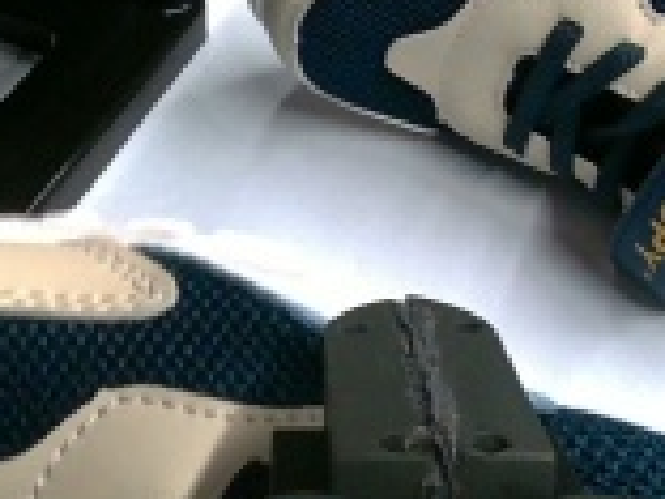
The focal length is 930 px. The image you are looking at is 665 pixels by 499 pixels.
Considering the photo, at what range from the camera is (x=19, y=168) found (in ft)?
0.757

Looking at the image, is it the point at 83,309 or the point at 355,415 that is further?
the point at 83,309

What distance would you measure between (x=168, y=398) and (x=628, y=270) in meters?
0.145

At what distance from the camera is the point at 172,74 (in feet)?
0.891

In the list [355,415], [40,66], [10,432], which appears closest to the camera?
[355,415]

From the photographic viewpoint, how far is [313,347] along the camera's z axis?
0.377ft

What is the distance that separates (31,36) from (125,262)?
0.168 meters

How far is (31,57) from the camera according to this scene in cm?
27.2

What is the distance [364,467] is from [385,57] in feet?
0.548

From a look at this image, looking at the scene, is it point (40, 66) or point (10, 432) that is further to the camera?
point (40, 66)

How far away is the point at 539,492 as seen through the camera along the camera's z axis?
0.262 ft

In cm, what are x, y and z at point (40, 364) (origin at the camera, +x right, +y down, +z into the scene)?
(-3.7, 1.5, 11.6)

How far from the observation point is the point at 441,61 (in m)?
0.230

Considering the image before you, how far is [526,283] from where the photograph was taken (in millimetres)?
241

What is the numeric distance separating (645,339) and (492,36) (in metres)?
0.085

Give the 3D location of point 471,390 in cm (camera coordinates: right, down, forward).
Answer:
(1.4, 1.4, 9.0)

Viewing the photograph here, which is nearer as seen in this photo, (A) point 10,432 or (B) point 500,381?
(B) point 500,381

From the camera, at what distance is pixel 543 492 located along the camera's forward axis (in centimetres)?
8.0

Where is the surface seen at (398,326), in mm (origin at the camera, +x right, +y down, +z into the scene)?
(8, 9, 110)

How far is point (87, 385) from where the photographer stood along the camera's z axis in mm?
116

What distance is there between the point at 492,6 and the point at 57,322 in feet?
0.454

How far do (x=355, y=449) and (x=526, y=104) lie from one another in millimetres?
164

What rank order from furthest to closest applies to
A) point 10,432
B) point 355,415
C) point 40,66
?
point 40,66, point 10,432, point 355,415
